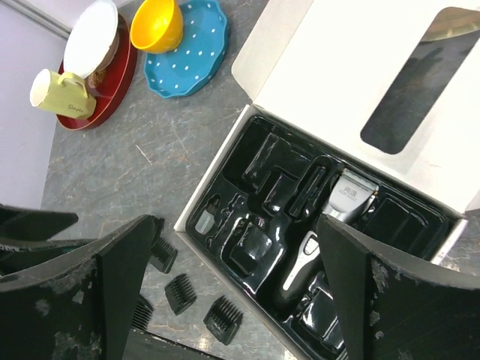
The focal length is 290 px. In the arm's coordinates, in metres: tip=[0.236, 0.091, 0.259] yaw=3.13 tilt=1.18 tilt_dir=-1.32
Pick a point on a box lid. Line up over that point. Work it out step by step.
Box lid: at (317, 64)
Spot straight below the gripper: (345, 239)
Offset right in the image ≈ 0.001 m
Offset up in the image ≈ 0.202 m
Image right, in the arm's axes = (cos(yaw), sin(yaw)) = (cos(3.13), sin(3.13)) = (-1.000, 0.012)
Image up, in the arm's axes = (-sin(yaw), cos(yaw)) = (-0.012, -1.000)
Move = offset right * image right + offset up * image up = 0.001 * (-1.000, 0.012) + 0.202 * (-0.012, -1.000) = (-0.003, -0.202) m
New position = tip + move = (0.236, 0.091) + (-0.003, -0.202) = (0.233, -0.111) m
Length of the move = sqrt((-0.003)^2 + (-0.202)^2) = 0.202 m
Lined up before the move (within 0.02 m)? 0.202 >= 0.02, so no
